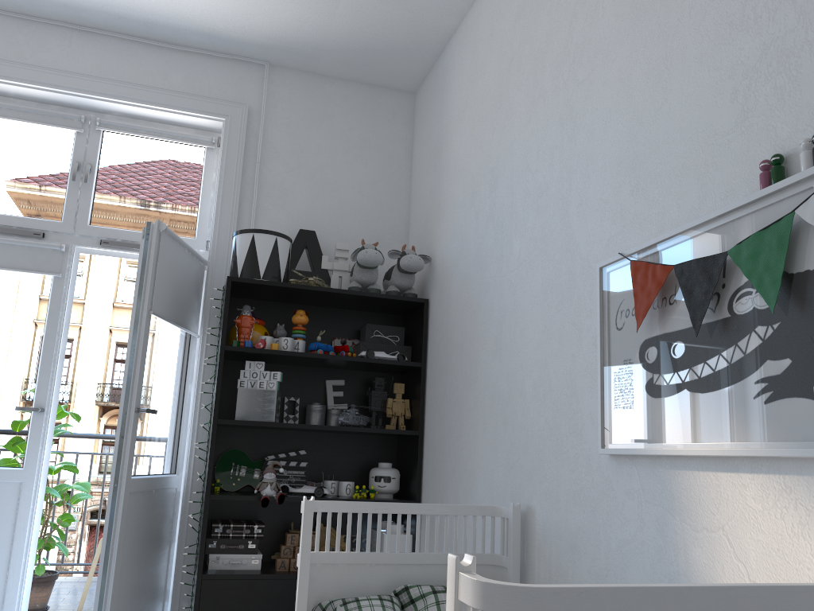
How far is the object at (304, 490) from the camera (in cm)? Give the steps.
Endpoints: (280, 490), (328, 492)
Real size: about 20.5 cm
Size in the image = sqrt((328 - 280)^2 + (492 - 490)^2) = 48 px
Focal length: about 700 px
Distance = focal length * real size / size in the image = 700 * 20.5 / 48 = 299.0 cm
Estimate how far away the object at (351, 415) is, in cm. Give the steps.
Endpoints: (326, 414), (382, 417)
Real size: about 25.6 cm
Size in the image = sqrt((382 - 326)^2 + (417 - 414)^2) = 56 px
Distance = focal length * real size / size in the image = 700 * 25.6 / 56 = 320.0 cm
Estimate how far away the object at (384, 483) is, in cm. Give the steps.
Endpoints: (384, 462), (384, 500)
Real size: about 17.1 cm
Size in the image = 500 - 462 = 38 px
Distance = focal length * real size / size in the image = 700 * 17.1 / 38 = 315.0 cm
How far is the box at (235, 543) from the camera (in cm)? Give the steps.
Endpoints: (205, 544), (258, 544)
Real size: about 22.5 cm
Size in the image = 258 - 205 = 53 px
Distance = focal length * real size / size in the image = 700 * 22.5 / 53 = 297.2 cm
